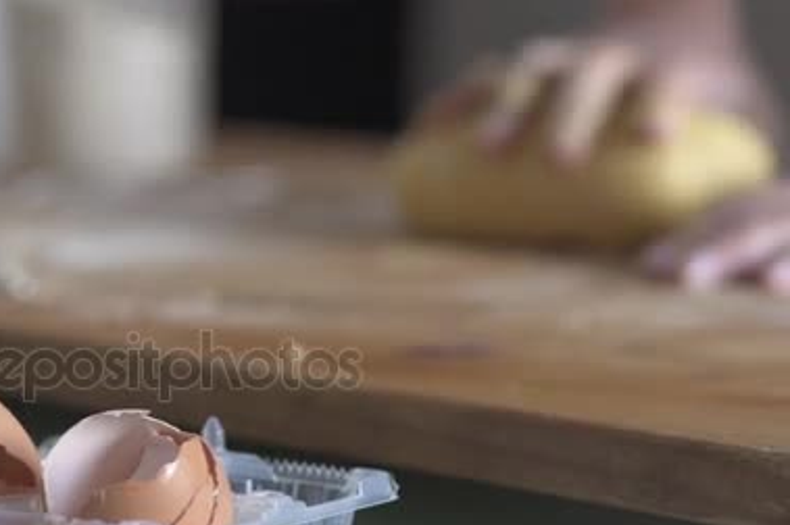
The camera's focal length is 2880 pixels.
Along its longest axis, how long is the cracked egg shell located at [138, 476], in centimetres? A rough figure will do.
approximately 5 centimetres
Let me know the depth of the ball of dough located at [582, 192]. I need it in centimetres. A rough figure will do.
approximately 124 centimetres
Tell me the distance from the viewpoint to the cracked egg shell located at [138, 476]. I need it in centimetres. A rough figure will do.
approximately 73 centimetres
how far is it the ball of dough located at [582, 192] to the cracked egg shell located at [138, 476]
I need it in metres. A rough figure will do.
approximately 0.55 metres
